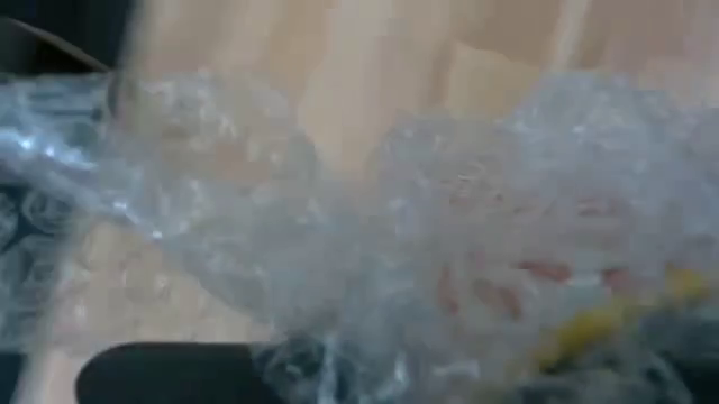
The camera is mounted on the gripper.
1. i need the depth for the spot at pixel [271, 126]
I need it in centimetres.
16.1 centimetres
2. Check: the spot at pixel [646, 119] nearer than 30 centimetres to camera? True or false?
True
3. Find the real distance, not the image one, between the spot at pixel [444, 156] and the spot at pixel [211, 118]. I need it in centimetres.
10.4 centimetres
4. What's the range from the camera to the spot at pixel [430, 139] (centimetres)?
16.3 centimetres
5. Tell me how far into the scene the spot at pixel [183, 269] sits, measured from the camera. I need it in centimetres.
15.0 centimetres
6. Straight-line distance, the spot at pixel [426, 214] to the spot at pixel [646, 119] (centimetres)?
11.4 centimetres
